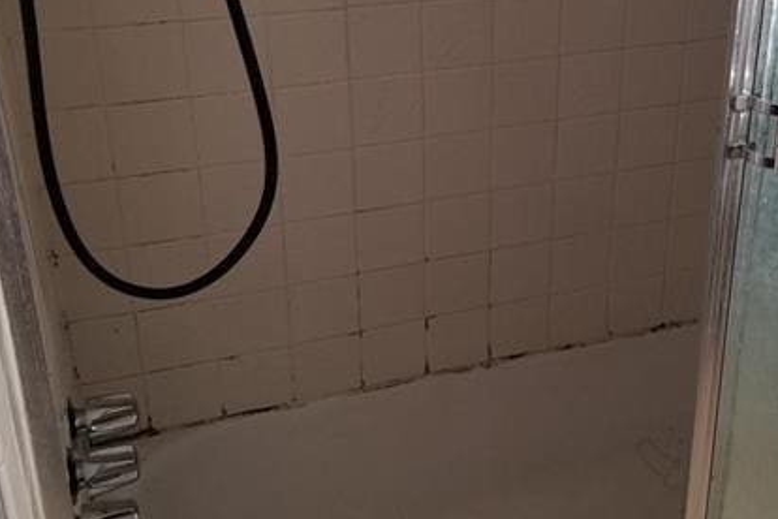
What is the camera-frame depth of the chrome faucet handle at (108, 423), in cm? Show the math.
Opposite edges: (68, 427), (140, 414)
Real size parallel to the image plane ≈ 6.7 cm
Apparent size = √((140 − 68)² + (427 − 414)²) = 73 px
Focal length ≈ 1100 px
Distance from the camera = focal length × real size ÷ apparent size = 1100 × 6.7 ÷ 73 = 101.0 cm
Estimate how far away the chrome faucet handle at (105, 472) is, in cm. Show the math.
Opposite edges: (70, 472), (139, 472)
Real size parallel to the image plane ≈ 6.3 cm
Apparent size = 139 − 70 = 69 px
Distance from the camera = focal length × real size ÷ apparent size = 1100 × 6.3 ÷ 69 = 100.4 cm
